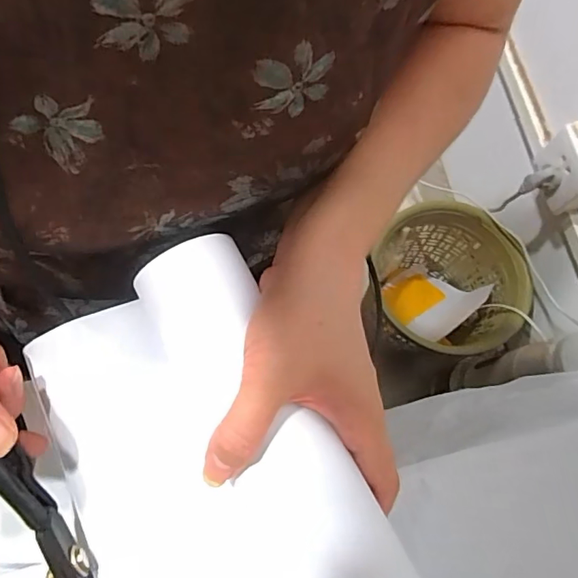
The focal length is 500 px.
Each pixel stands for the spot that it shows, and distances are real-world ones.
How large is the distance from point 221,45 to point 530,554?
11.94 inches

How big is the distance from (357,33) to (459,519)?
25.6 cm

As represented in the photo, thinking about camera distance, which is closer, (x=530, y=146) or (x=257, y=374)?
(x=257, y=374)

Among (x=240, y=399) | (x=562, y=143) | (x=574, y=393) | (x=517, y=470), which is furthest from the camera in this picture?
(x=562, y=143)

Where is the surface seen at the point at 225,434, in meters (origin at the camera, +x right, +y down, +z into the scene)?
(-0.028, 0.063, 0.213)

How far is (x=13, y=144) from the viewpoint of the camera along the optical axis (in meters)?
0.189

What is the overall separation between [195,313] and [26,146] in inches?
4.11

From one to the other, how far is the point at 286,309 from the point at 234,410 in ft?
0.161

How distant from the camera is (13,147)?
0.623 feet

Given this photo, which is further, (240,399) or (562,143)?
(562,143)

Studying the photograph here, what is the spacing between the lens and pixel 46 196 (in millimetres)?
207

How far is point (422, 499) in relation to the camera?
28.8cm

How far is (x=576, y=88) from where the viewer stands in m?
0.686

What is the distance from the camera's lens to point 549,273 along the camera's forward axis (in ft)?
2.611

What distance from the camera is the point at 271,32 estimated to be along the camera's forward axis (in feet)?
0.607

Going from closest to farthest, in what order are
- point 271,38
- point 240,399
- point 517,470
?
1. point 271,38
2. point 240,399
3. point 517,470

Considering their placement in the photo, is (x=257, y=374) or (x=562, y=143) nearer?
(x=257, y=374)

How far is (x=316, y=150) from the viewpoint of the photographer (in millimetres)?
234

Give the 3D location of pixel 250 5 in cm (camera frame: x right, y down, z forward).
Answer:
(-1.4, -9.9, 17.7)

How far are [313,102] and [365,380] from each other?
12.7cm

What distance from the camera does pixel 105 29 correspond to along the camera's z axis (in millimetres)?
168

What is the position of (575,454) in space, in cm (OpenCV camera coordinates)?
(17.1, 10.0, 30.9)

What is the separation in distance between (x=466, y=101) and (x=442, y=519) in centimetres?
24.8
